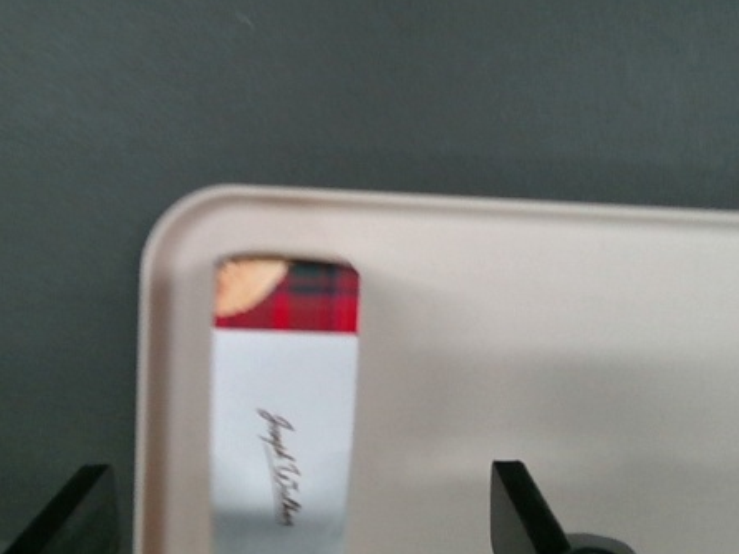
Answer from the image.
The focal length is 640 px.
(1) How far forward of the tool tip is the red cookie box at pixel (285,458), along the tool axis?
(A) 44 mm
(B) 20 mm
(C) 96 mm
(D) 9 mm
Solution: (B) 20 mm
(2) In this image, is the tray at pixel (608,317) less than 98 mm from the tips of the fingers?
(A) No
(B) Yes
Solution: (A) No
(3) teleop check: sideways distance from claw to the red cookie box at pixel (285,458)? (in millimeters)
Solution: 5 mm left
